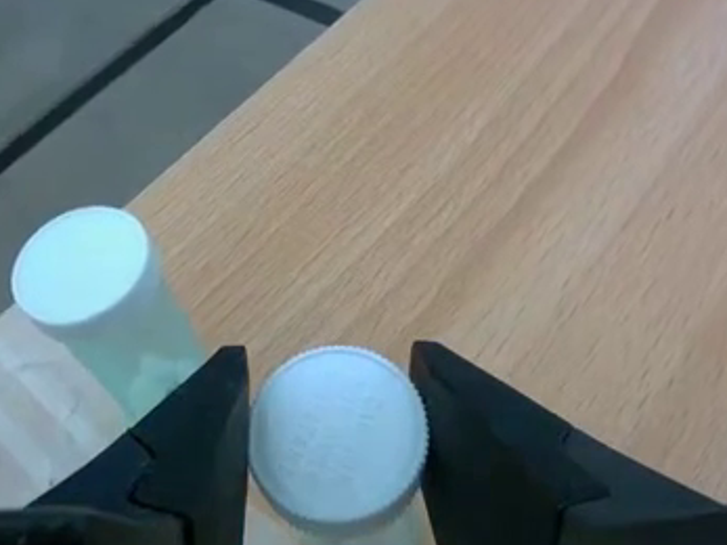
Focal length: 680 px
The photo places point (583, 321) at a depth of 16.7cm.
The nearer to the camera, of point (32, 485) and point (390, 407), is point (390, 407).
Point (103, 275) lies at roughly 11.2cm from the camera.
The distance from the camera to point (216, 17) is 173.7cm.
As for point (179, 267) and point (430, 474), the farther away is point (179, 267).
